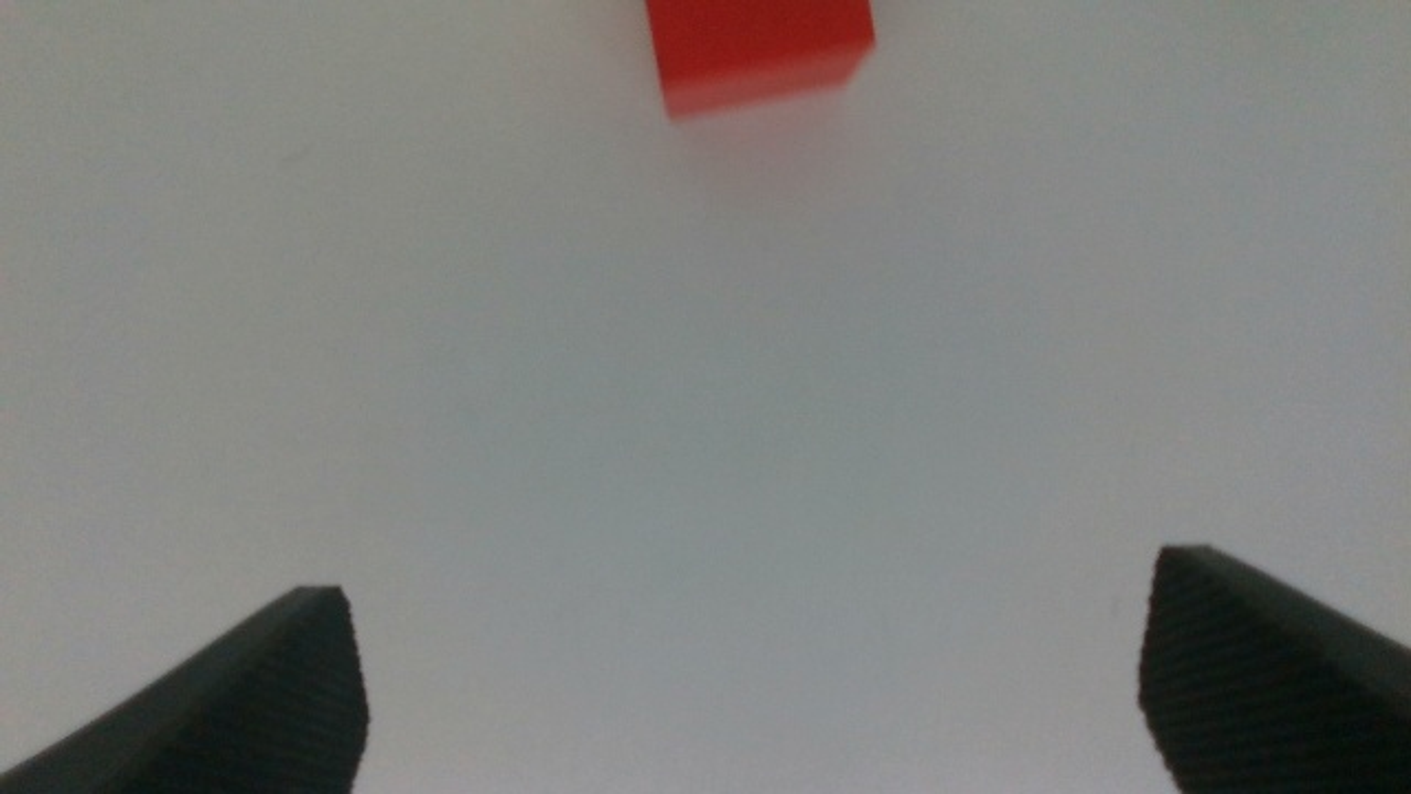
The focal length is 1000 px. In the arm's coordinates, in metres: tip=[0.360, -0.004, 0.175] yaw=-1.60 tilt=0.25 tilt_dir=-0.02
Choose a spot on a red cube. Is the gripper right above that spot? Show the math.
Red cube: at (757, 51)
Going straight down, the gripper lands at: (727, 419)
Gap right in the picture ≈ 0.009 m
Gap up in the picture ≈ 0.092 m
Picture right, in the arm's axes = (cos(yaw), sin(yaw)) = (cos(-1.60), sin(-1.60)) = (-0.029, -1.000)
Picture up, in the arm's axes = (-sin(yaw), cos(yaw)) = (1.000, -0.029)
Move = gap right × picture right + gap up × picture up = 0.009 × (-0.029, -1.000) + 0.092 × (1.000, -0.029) = (0.092, -0.012) m
Target = tip + move = (0.360, -0.004) + (0.092, -0.012) = (0.452, -0.016) m
Length of the move = √(0.092² + (-0.012)²) = 0.093 m
Lined up (within 0.02 m)? 0.093 ≥ 0.02, so no
